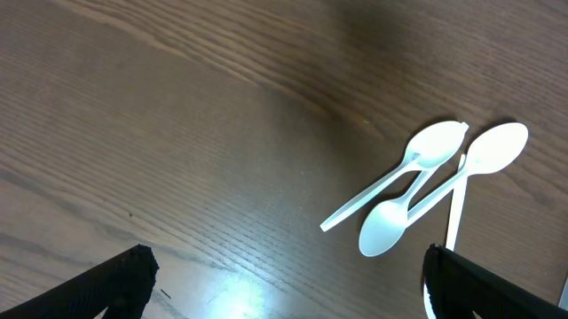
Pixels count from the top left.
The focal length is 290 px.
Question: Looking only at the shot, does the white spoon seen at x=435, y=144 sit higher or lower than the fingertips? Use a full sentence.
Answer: In the shot, the white spoon seen at x=435, y=144 appears higher than the fingertips.

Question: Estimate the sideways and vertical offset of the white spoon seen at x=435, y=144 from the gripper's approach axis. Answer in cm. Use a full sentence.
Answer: The in-plane displacement from the gripper axis to the white spoon seen at x=435, y=144 amounts to 15.0 centimeters right and 4.1 centimeters down.

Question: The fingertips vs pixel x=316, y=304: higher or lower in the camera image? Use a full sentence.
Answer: The fingertips are higher in the camera image.

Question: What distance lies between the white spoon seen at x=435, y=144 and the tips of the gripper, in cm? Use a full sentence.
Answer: The gap between the jaw tips and the white spoon seen at x=435, y=144 is about 24.9 centimeters.

